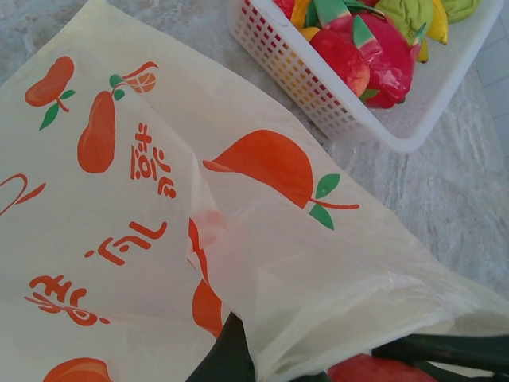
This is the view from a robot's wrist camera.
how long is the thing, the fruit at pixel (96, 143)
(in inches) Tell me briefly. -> The maximum extent of the fruit at pixel (96, 143) is roughly 2 inches.
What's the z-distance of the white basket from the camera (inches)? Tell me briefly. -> Measured from the camera, the white basket is 11 inches away.
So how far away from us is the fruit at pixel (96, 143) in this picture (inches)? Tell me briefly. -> The fruit at pixel (96, 143) has a depth from the camera of 9 inches.
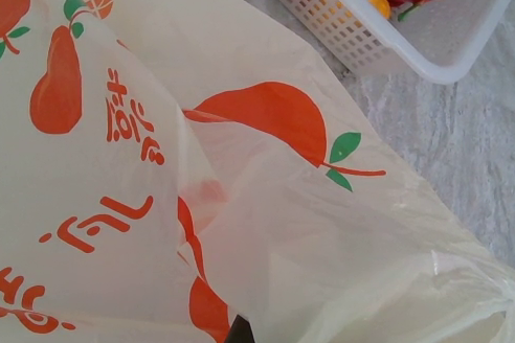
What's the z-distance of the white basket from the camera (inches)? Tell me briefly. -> Measured from the camera, the white basket is 14 inches away.
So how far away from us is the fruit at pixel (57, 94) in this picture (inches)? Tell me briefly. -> The fruit at pixel (57, 94) has a depth from the camera of 10 inches.
